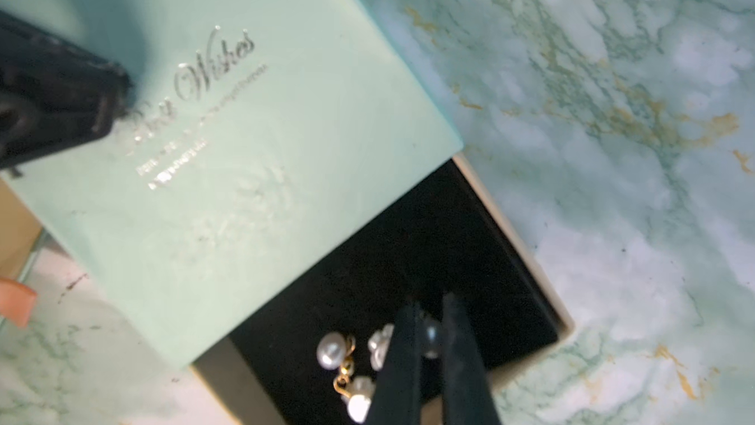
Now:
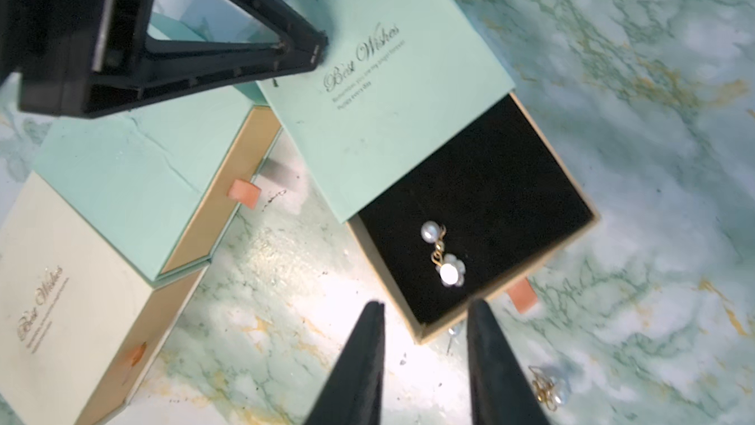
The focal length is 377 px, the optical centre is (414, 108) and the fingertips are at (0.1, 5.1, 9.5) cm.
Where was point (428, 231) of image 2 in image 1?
[327, 352]
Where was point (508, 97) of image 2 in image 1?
[450, 163]
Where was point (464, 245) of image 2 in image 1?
[382, 360]
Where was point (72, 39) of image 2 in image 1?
out of view
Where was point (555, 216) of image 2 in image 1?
[508, 332]
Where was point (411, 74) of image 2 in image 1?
[283, 125]
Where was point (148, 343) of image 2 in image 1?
out of view
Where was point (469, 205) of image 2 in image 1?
[387, 308]
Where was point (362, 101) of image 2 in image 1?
[195, 171]
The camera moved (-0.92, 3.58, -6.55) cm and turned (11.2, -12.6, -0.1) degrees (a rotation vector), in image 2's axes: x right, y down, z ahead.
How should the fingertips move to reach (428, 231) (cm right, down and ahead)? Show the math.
Match in image 1: (327, 352)
Lens distortion: small
Corrected for the turn = (327, 352) rotated by (-11.2, 12.6, 0.1) degrees = (404, 464)
Parallax in y = 464 - 231 = 233 px
Pixels from centre = 464 - 108 = 356 px
Depth = (focal length * move down - pixels from centre * move ahead) / parallax = (377 * 3.58 - 356 * (-6.55)) / 233 = (1349.66 - (-2331.8)) / 233 = 3681.46 / 233 = 15.8 cm
Right of the camera: about 0.6 cm
Down from the camera: about 4.8 cm
Offset = (right, down, depth) - fingertips = (0.6, 4.8, 15.8) - (0.1, 5.1, 9.5) = (0.5, -0.3, 6.3) cm
Between the fingers? no
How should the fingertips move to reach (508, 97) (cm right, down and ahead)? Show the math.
Match in image 1: (450, 163)
Lens distortion: small
Corrected for the turn = (450, 163) rotated by (-11.2, 12.6, 0.1) degrees = (541, 247)
Parallax in y = 247 - 97 = 150 px
Pixels from centre = 247 - 108 = 139 px
Depth = (focal length * move down - pixels from centre * move ahead) / parallax = (377 * 3.58 - 139 * (-6.55)) / 150 = (1349.66 - (-910.45)) / 150 = 2260.11 / 150 = 15.1 cm
Right of the camera = (x - centre x) * depth / focal length = (508 - 414) * 15.1 / 377 = 3.8 cm
Down from the camera = (y - centre y) * depth / focal length = (97 - 108) * 15.1 / 377 = -0.4 cm
Offset = (right, down, depth) - fingertips = (3.8, -0.4, 15.1) - (0.1, 5.1, 9.5) = (3.7, -5.5, 5.6) cm
Between the fingers? no
